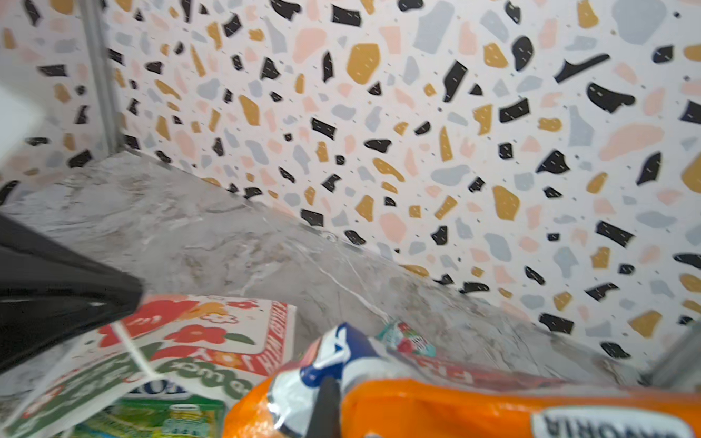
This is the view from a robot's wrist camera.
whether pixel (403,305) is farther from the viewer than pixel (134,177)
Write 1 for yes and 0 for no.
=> 0
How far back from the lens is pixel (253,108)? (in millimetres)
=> roughly 684 mm
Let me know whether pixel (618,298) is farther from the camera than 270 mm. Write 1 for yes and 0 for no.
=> 1
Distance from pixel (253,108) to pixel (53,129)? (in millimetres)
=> roughly 436 mm
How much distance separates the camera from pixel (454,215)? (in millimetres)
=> roughly 641 mm
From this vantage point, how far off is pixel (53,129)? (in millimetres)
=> roughly 719 mm
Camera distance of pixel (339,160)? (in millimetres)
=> roughly 674 mm
